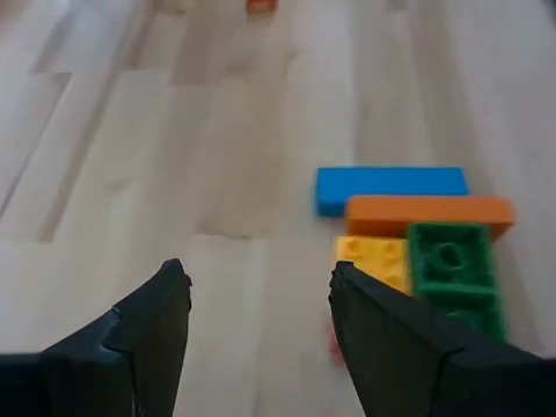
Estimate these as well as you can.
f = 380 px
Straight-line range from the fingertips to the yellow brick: 3.4 in.
